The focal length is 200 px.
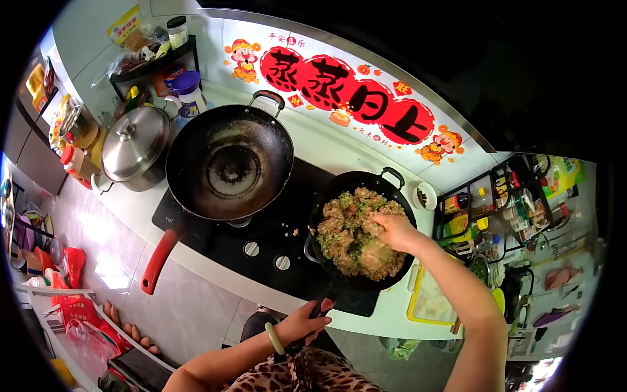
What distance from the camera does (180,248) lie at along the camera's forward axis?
47.3cm

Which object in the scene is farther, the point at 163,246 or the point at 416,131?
the point at 416,131

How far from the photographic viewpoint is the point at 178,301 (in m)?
0.975

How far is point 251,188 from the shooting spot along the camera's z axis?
0.525m

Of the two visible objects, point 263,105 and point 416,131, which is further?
point 263,105

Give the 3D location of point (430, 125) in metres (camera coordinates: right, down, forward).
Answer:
(0.378, -0.209, 0.492)

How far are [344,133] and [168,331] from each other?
62.50 inches

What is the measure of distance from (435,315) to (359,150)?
2.385 ft

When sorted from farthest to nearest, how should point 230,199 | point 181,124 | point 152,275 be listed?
point 181,124
point 230,199
point 152,275

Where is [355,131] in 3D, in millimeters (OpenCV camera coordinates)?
(171, -215, 650)

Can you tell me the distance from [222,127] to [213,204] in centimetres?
23.0

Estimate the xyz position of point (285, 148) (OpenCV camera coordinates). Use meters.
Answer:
(-0.052, -0.123, 0.525)

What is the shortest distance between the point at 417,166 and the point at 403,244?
457 millimetres

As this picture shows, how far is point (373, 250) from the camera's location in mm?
415

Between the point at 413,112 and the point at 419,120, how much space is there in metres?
0.035

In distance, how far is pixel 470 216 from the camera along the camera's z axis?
1.699 feet

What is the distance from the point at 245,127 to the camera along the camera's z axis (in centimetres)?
54.9

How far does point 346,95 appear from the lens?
53.0cm

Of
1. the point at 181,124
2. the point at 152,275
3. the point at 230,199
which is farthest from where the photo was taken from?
the point at 181,124

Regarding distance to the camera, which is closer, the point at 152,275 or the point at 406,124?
the point at 152,275

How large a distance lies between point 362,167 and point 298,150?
23.7 centimetres

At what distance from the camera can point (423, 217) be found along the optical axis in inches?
29.05

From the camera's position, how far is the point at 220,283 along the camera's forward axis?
47.1 centimetres
